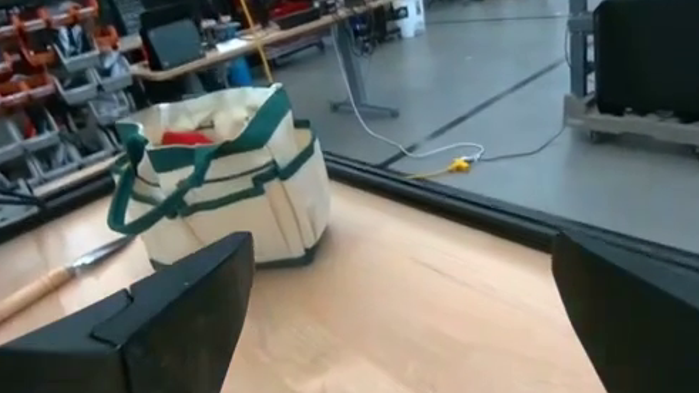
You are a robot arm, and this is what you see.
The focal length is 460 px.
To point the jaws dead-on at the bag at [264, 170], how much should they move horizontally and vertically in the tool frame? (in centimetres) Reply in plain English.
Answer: To center the bag at [264, 170] on the tool axis, the gripper moves 8.2 centimetres to the left and 6.8 centimetres down.
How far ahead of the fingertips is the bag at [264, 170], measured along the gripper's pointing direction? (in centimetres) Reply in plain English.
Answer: The along-axis distance from the fingertips to the bag works out to 23.6 centimetres.
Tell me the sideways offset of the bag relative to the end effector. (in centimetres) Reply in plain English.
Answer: The lateral offset of the bag from the gripper fingertips is 8.2 centimetres to the left.
